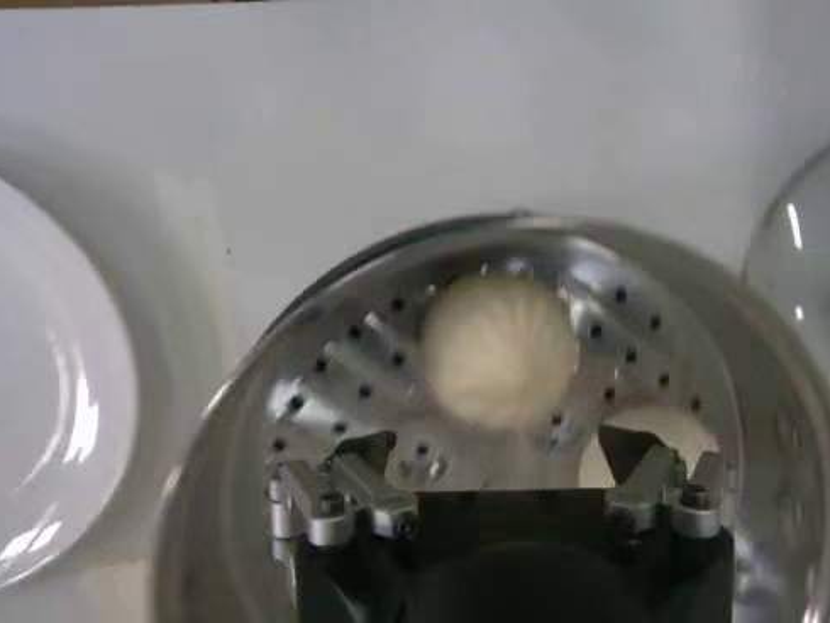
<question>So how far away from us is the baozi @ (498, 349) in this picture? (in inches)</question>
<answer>Maybe 9.5 in.</answer>
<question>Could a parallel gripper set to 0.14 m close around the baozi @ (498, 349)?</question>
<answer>Yes</answer>
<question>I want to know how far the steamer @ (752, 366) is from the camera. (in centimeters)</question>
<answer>Roughly 27.5 cm.</answer>
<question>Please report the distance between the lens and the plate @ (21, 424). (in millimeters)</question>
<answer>I'd say 373 mm.</answer>
